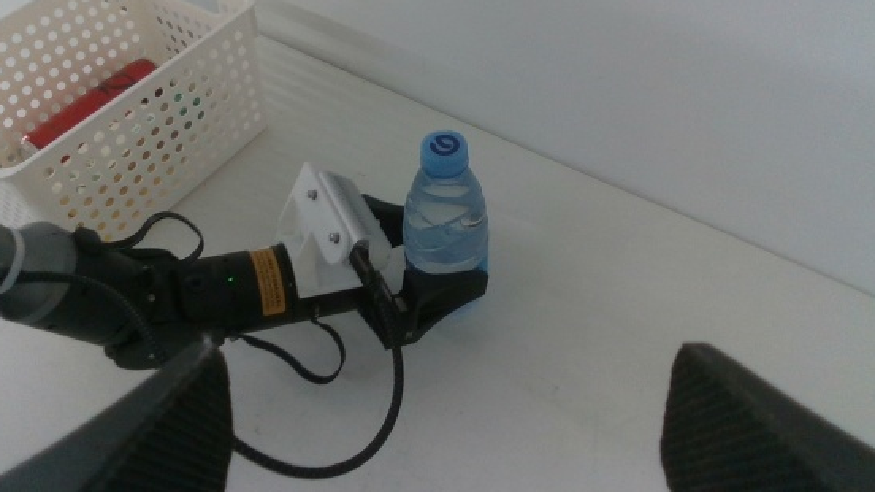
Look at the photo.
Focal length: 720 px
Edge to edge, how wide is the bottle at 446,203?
~5.4 centimeters

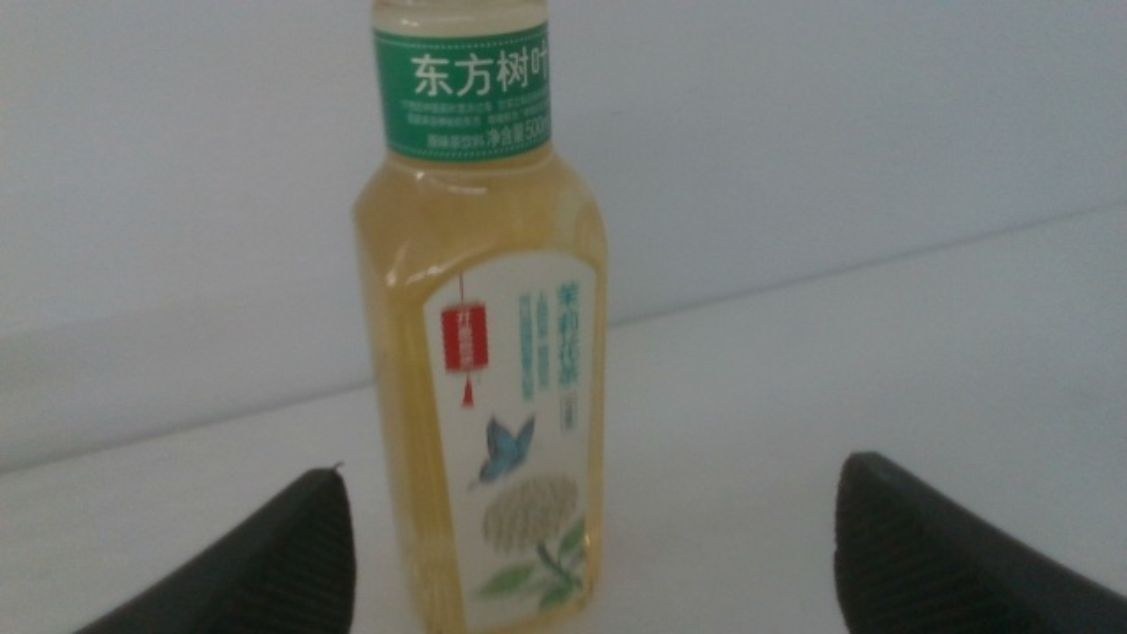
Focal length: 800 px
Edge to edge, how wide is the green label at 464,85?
~2.7 centimeters

